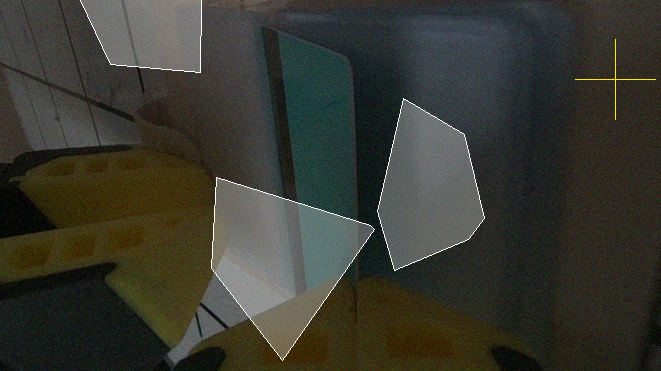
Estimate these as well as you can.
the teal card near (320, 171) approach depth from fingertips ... 2.4 cm
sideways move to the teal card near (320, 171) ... left: 0.9 cm
